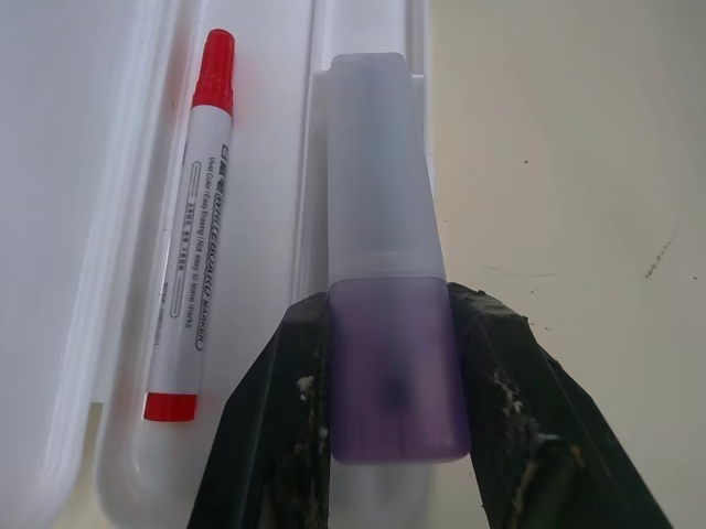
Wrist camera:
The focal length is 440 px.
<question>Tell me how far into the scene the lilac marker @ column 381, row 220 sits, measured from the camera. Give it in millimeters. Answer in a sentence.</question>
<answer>Along the camera's viewing axis, the lilac marker @ column 381, row 220 is 99 mm out.</answer>
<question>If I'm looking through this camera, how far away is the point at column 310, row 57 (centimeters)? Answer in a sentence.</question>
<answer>Measured from the camera, the point at column 310, row 57 is 16.1 cm away.</answer>
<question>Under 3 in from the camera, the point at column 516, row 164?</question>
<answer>no</answer>
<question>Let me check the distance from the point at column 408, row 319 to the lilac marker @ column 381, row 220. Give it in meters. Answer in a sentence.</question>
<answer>The vector from the point at column 408, row 319 to the lilac marker @ column 381, row 220 has a length of 0.025 m.</answer>
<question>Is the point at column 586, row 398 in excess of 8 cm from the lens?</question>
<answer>no</answer>
